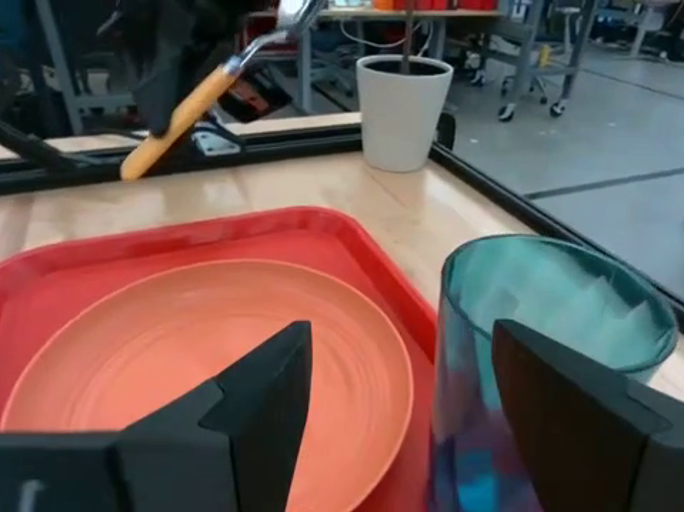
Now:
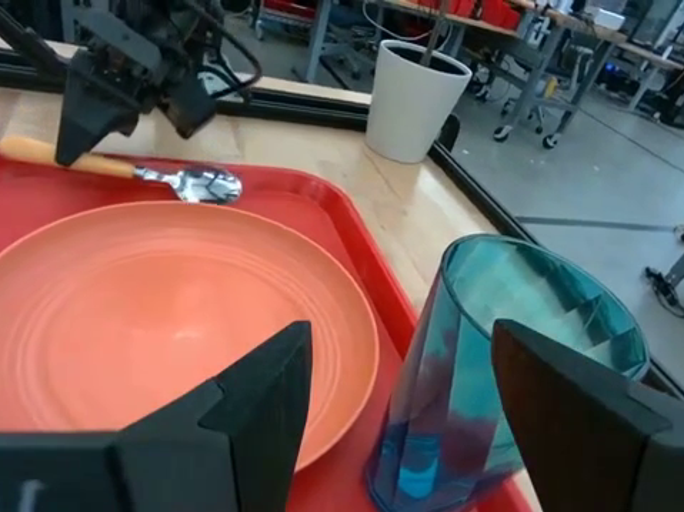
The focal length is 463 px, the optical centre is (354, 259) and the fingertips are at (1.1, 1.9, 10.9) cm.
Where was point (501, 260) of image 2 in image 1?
[506, 257]
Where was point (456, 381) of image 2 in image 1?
[486, 393]
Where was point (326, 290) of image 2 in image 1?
[350, 320]
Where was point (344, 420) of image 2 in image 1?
[390, 447]
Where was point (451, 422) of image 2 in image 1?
[496, 437]
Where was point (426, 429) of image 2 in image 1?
[466, 448]
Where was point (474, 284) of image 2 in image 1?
[483, 287]
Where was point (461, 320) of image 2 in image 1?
[469, 334]
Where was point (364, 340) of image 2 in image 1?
[396, 363]
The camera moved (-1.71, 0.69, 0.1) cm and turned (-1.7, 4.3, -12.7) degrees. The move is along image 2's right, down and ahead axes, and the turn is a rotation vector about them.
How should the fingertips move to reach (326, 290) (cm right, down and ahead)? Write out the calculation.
In image 1: (350, 320)
Lens distortion: small
Corrected for the turn = (350, 320) rotated by (1.7, -4.3, 12.7) degrees = (304, 300)
Disparity in x = 304 − 326 = -22 px
Pixels from centre = 304 − 354 = -50 px
Depth = (focal length × move right − pixels from centre × move ahead) / disparity = (463 × (-1.71) − (-50) × 0.1) / (-22) = (-791.73 − (-5)) / (-22) = -786.73 / (-22) = 35.8 cm
Right of the camera = (x − centre x) × depth / focal length = (326 − 354) × 35.8 / 463 = -2.2 cm
Down from the camera = (y − centre y) × depth / focal length = (290 − 259) × 35.8 / 463 = 2.4 cm
From the fingertips = (right, down, depth) − fingertips = (-2.2, 2.4, 35.8) − (1.1, 1.9, 10.9) = (-3.3, 0.5, 24.9) cm
Would the fingertips close on that exact spot? no
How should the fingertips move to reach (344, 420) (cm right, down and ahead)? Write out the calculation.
In image 1: (390, 447)
Lens distortion: small
Corrected for the turn = (390, 447) rotated by (1.7, -4.3, 12.7) degrees = (315, 431)
Disparity in x = 315 − 344 = -29 px
Pixels from centre = 315 − 354 = -39 px
Depth = (focal length × move right − pixels from centre × move ahead) / disparity = (463 × (-1.71) − (-39) × 0.1) / (-29) = (-791.73 − (-3.9)) / (-29) = -787.83 / (-29) = 27.2 cm
Right of the camera = (x − centre x) × depth / focal length = (344 − 354) × 27.2 / 463 = -0.6 cm
Down from the camera = (y − centre y) × depth / focal length = (420 − 259) × 27.2 / 463 = 9.5 cm
From the fingertips = (right, down, depth) − fingertips = (-0.6, 9.5, 27.2) − (1.1, 1.9, 10.9) = (-1.7, 7.6, 16.3) cm
Would the fingertips close on that exact spot? no
